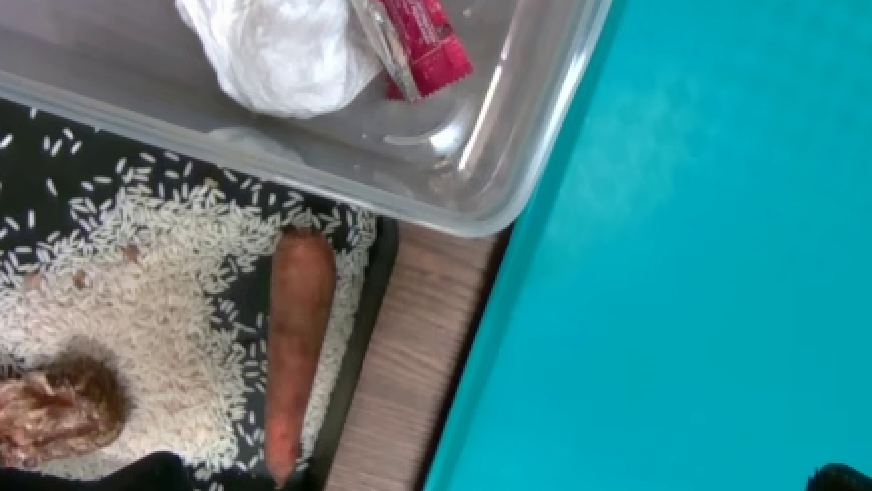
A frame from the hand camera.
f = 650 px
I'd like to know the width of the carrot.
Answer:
0.9 inches or so.
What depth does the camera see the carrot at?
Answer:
Approximately 10.8 inches.
